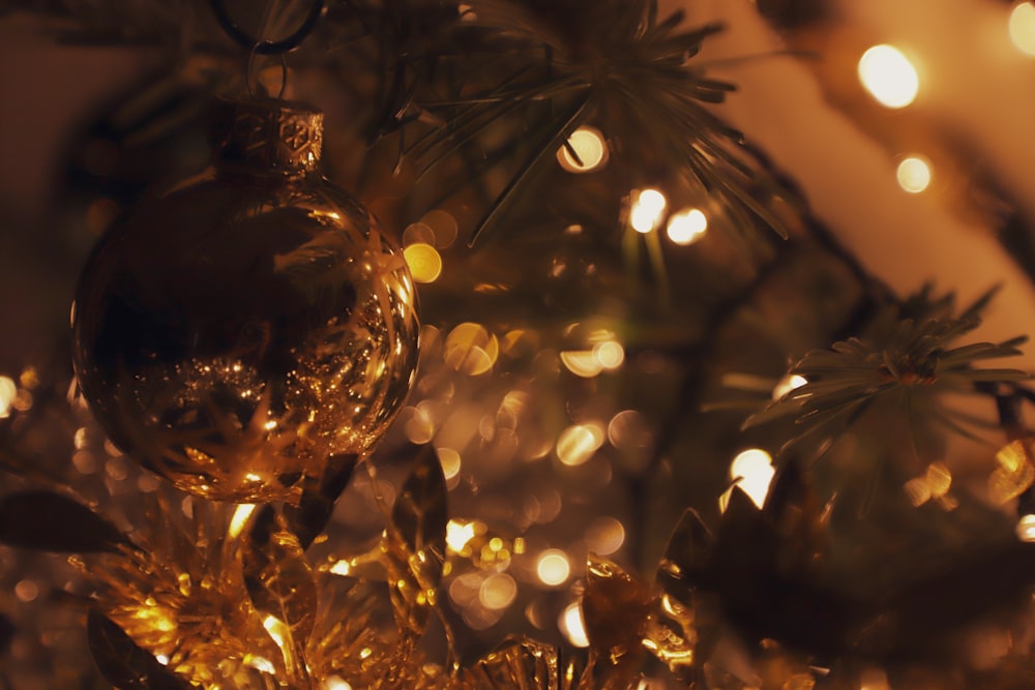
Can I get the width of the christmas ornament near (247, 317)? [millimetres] 58 millimetres
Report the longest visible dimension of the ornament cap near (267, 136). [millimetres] 20 millimetres
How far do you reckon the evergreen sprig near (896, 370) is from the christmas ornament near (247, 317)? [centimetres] 11.4 centimetres
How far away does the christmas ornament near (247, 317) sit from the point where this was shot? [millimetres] 240 millimetres
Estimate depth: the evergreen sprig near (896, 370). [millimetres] 259 millimetres
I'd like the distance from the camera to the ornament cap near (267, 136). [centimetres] 25.3 centimetres
